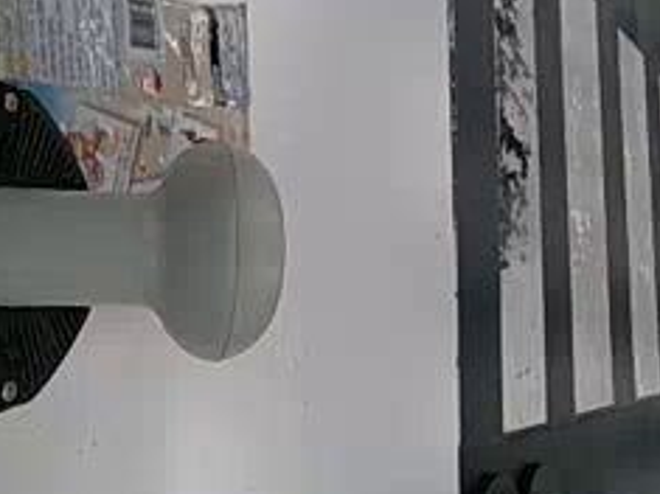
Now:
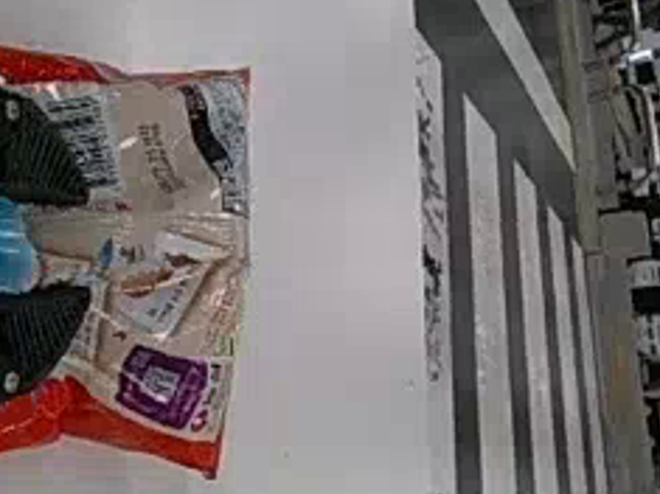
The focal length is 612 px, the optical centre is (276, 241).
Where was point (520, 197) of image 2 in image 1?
[625, 69]
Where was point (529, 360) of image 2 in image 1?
[631, 241]
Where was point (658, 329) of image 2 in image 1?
out of view
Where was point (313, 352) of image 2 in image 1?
[336, 203]
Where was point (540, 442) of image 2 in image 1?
[641, 322]
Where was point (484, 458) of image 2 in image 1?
[576, 337]
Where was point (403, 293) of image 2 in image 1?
[426, 158]
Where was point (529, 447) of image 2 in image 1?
[628, 327]
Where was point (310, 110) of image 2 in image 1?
[329, 7]
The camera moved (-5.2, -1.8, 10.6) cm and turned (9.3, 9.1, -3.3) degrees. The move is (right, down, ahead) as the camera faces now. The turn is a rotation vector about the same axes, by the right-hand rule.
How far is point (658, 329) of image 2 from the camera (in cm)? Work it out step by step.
Match in image 1: out of view, so can't triangulate
Estimated depth ≈ 783.4 cm
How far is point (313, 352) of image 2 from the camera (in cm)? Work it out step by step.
Match in image 1: (336, 203)
Lens distortion: small
Without the rotation = (336, 203) rotated by (-9.3, -9.1, 3.3) degrees = (238, 303)
Parallax in x = 238 - 313 = -75 px
Pixels from centre = 238 - 276 = -38 px
Depth = (focal length · move right - pixels from centre · move ahead) / parallax = (612 · (-5.2) - (-38) · 10.6) / (-75) = (-3182.4 - (-402.8)) / (-75) = -2779.6 / (-75) = 37.1 cm
